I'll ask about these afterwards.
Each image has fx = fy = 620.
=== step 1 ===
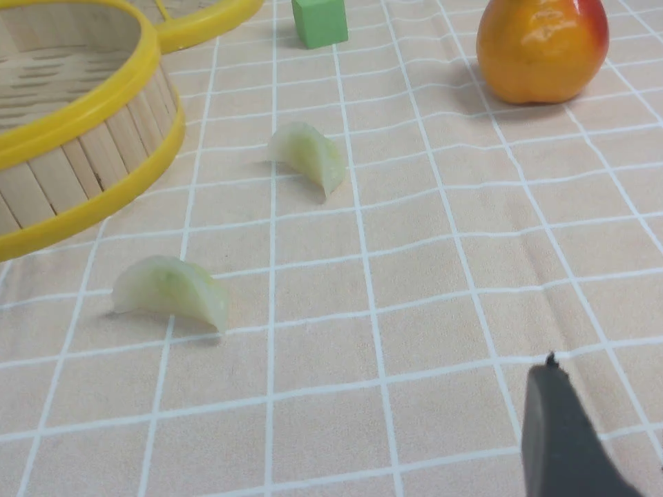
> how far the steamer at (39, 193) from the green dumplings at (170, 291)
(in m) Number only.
0.106
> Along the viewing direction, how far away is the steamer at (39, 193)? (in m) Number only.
0.349
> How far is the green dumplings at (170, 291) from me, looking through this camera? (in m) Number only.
0.300
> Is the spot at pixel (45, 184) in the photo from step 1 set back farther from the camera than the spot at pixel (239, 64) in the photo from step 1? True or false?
false
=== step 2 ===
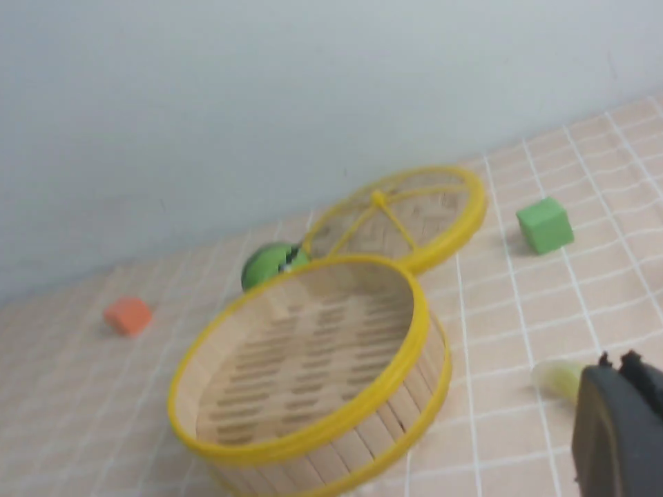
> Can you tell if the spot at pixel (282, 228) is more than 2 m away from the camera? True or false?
false
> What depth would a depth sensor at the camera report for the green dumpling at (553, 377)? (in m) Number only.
0.419
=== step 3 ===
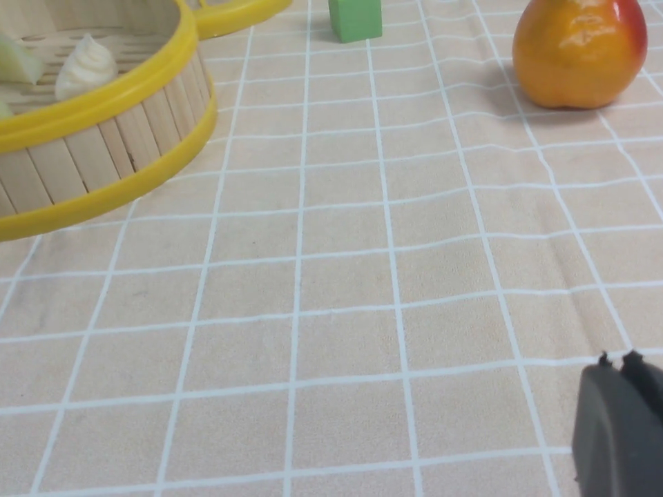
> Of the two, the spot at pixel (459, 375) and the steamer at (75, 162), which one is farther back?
steamer at (75, 162)
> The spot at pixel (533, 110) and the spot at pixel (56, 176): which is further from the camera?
spot at pixel (533, 110)
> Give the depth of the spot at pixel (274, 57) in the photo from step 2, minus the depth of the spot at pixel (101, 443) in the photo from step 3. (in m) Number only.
0.494
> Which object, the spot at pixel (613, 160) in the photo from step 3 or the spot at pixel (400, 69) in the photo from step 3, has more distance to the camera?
spot at pixel (400, 69) in the photo from step 3
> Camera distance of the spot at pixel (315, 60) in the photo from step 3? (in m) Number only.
0.487
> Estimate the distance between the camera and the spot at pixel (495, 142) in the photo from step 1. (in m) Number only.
0.379
